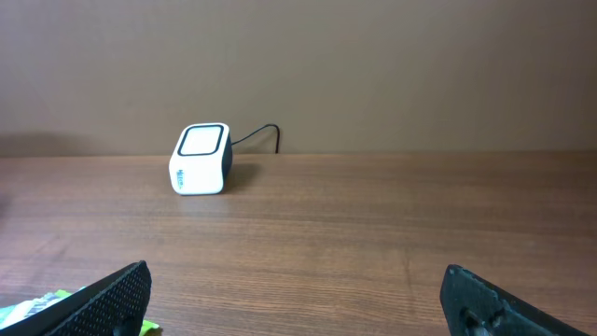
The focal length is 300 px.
> Under 100 cm from my fingertips to the white barcode scanner?
yes
